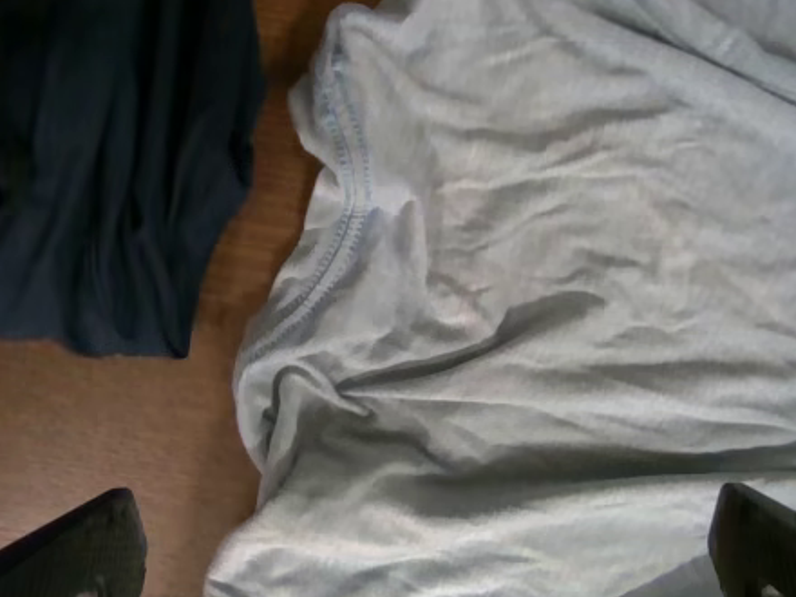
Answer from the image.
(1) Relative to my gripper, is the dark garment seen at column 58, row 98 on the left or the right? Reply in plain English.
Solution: Horizontally, the dark garment seen at column 58, row 98 is offset from the gripper to the left.
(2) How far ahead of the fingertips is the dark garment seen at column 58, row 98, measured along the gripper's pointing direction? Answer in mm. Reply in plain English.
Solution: Projected onto the approach axis, the distance from the fingertips to the dark garment seen at column 58, row 98 comes to 112 millimetres.
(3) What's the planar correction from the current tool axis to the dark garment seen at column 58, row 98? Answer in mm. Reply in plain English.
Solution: To line the gripper up with the dark garment seen at column 58, row 98 in its own frame, it should move 110 millimetres left and 53 millimetres up.
